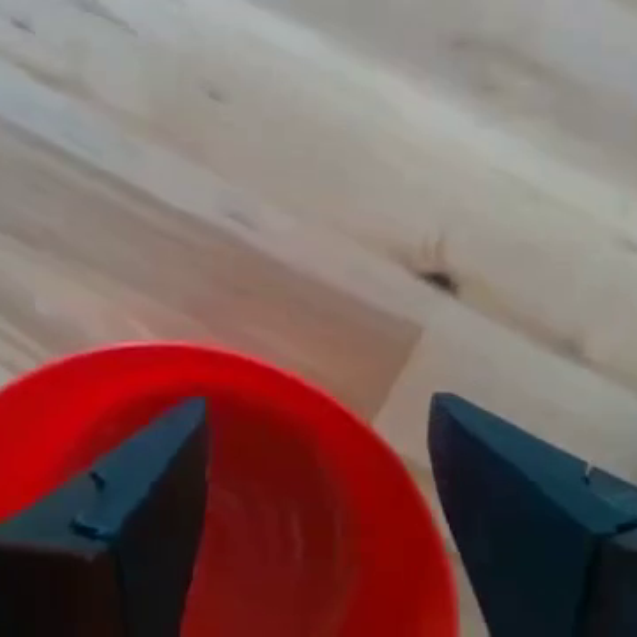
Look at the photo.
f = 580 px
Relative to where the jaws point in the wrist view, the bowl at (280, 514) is 4.8 cm down.
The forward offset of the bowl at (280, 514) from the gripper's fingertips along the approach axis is 3.4 cm.
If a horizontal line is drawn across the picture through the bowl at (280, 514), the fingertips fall above it.
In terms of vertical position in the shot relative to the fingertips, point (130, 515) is further down.
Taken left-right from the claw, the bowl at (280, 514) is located 0.9 cm left.
